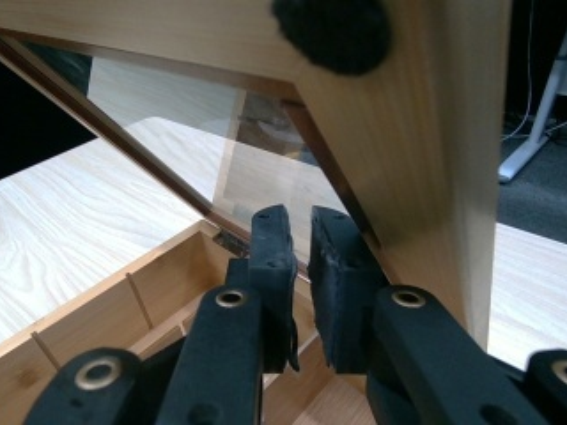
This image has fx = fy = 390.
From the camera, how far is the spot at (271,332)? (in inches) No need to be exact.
3 in.
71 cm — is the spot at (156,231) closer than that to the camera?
Yes.
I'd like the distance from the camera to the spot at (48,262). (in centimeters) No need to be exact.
41 cm.
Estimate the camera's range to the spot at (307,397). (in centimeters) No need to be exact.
26 cm.
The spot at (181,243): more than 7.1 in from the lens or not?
Yes.
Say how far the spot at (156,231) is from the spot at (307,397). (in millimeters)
269 mm.
